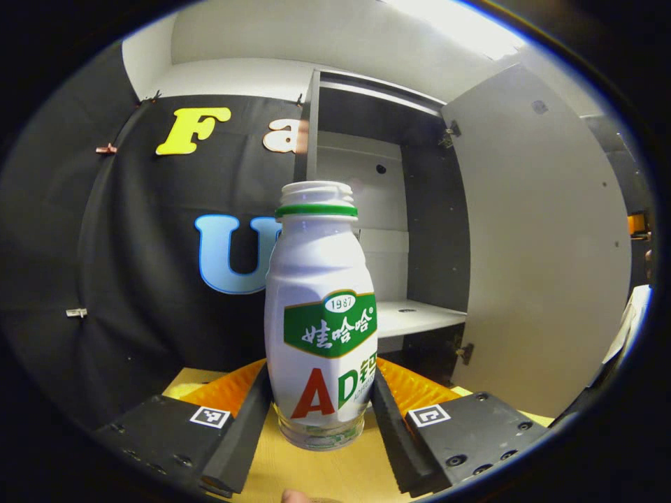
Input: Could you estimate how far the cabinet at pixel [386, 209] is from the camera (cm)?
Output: 32.7 cm
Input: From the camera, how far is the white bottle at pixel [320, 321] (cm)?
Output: 8.0 cm
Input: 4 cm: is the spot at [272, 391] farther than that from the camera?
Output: yes
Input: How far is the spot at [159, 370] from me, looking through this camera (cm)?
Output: 34.9 cm
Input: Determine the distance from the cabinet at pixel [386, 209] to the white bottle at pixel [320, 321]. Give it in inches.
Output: 11.0 in
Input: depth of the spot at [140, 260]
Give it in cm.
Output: 37.0 cm
